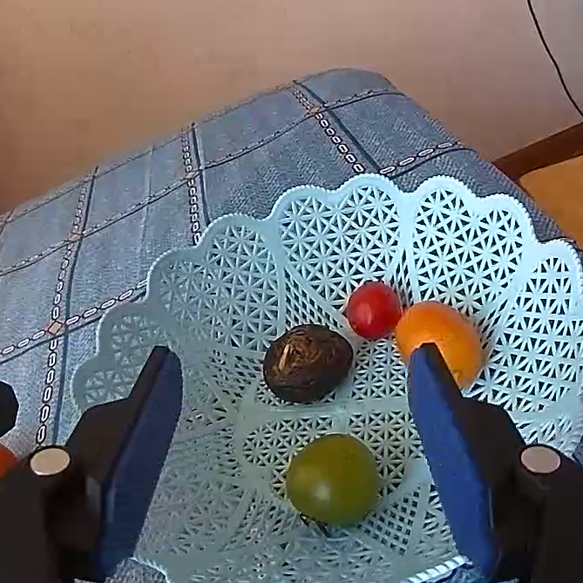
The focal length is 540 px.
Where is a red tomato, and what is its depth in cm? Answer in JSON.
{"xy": [374, 307], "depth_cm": 25.2}
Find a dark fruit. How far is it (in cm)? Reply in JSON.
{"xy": [310, 358], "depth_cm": 23.2}
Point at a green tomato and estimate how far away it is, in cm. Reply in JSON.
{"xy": [330, 480], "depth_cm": 17.5}
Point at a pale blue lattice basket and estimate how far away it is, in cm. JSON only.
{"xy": [223, 535], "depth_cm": 17.9}
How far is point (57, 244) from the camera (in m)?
0.477
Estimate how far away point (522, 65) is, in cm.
134.0
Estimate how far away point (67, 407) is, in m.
0.301
